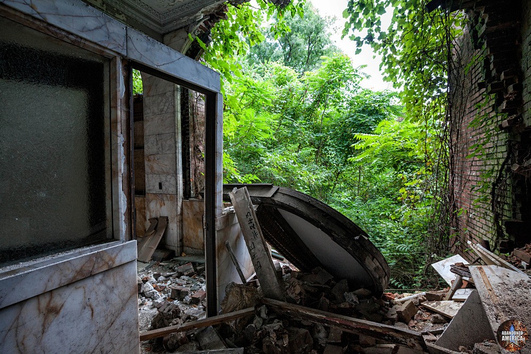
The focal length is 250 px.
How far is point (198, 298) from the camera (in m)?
3.705
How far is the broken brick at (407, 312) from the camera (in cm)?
282.6
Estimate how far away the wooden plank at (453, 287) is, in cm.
307.5
